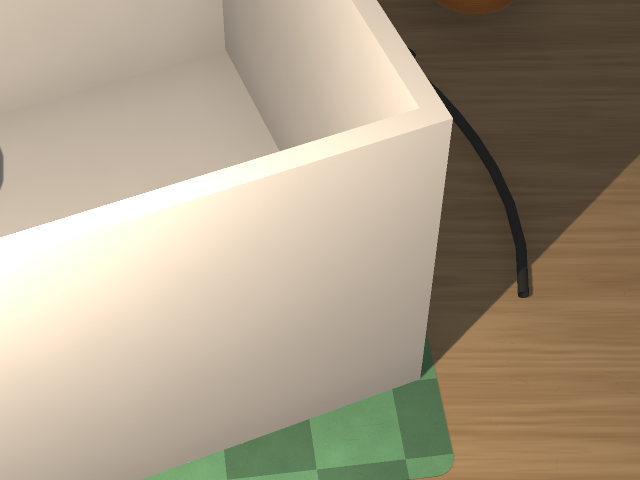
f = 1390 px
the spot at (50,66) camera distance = 0.90 metres
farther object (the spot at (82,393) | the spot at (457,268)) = the spot at (457,268)
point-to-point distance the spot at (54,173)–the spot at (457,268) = 0.26 metres
